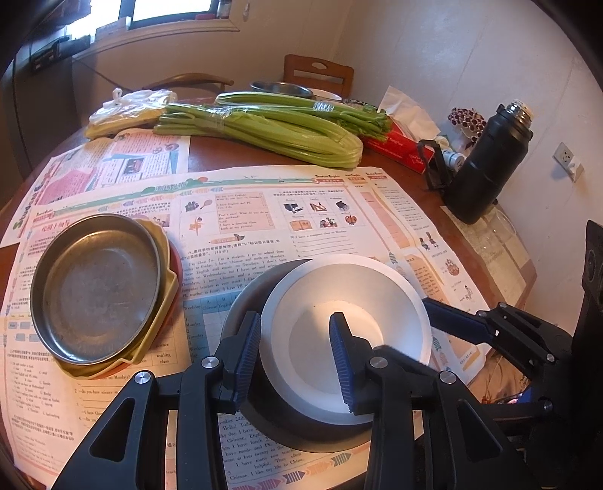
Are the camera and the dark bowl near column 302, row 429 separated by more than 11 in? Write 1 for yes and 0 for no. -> 0
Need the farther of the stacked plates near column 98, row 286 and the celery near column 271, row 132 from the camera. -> celery
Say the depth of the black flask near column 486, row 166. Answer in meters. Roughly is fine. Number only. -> 0.31
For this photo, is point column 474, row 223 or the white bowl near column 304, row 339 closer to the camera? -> white bowl near column 304, row 339
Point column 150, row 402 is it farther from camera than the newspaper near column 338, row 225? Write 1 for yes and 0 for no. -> 0
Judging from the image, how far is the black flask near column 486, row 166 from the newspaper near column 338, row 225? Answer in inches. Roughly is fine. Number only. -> 13
